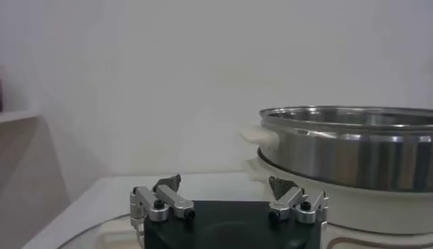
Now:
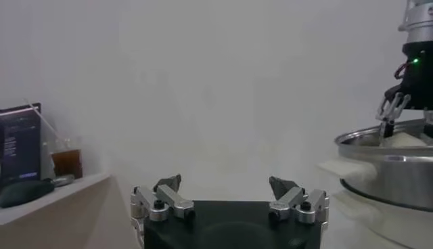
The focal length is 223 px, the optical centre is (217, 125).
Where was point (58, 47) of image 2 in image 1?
out of view
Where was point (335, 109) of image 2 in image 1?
[278, 85]
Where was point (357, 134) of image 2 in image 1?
[283, 111]
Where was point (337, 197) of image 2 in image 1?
[249, 163]
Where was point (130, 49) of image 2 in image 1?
out of view
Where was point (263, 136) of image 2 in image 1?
[207, 100]
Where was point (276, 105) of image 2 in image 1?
[224, 71]
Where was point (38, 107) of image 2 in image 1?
out of view
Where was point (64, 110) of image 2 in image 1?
out of view
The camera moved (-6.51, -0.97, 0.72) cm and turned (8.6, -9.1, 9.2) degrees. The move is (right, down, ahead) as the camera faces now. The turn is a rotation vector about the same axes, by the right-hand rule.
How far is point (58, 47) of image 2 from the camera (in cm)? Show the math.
Same point in image 1: out of view, so can't triangulate
Depth ≈ 69.3 cm
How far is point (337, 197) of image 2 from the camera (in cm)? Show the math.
Same point in image 1: (249, 163)
Lens distortion: small
Without the rotation = (249, 163) rotated by (-8.6, 9.1, -9.2) degrees = (297, 192)
Shift in x = 297 − 337 = -40 px
Pixels from centre = 297 − 217 = 80 px
Depth = (focal length × move right − pixels from centre × move ahead) ÷ shift = (223 × (-6.51) − 80 × 0.72) ÷ (-40) = (-1451.73 − 57.6) ÷ (-40) = -1509.33 ÷ (-40) = 37.7 cm
